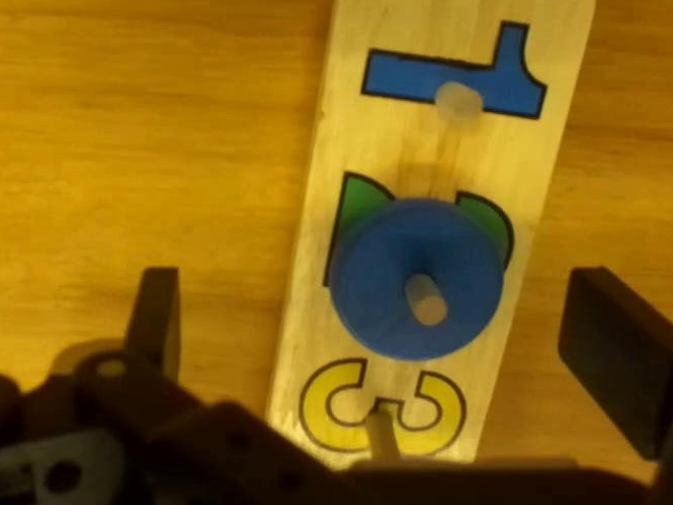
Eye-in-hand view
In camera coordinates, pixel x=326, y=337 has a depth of 19.0 cm.
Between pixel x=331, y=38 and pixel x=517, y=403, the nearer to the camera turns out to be pixel x=331, y=38.
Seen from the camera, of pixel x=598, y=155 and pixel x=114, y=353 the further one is pixel x=598, y=155.
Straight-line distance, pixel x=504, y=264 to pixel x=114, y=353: 10.6 cm.
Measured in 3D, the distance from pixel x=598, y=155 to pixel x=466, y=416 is 7.3 cm.
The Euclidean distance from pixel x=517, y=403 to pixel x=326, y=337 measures 5.6 cm.
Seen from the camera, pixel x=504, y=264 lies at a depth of 18.8 cm.
